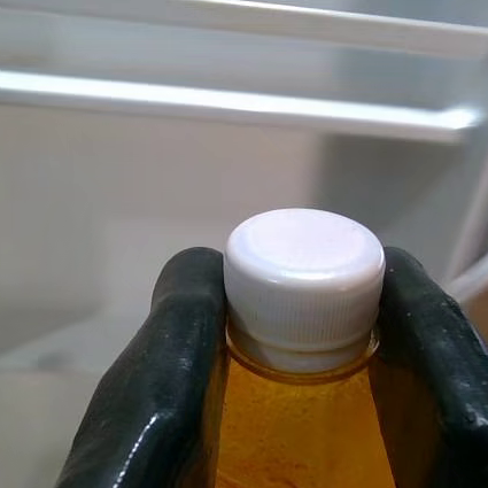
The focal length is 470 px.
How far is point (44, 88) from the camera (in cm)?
24.7
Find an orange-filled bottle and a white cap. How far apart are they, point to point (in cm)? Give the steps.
Orange-filled bottle: pixel (302, 463), depth: about 9.0 cm
White cap: pixel (302, 266), depth: about 7.4 cm
Difference in the image plane: about 3.9 cm
Depth difference = 9.0 - 7.4 = 1.6 cm
Distance = sqrt(difference in the image plane^2 + depth difference^2) = sqrt(3.9^2 + 1.6^2) = 4.2 cm
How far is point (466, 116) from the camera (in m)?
0.27
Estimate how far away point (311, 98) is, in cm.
26.3
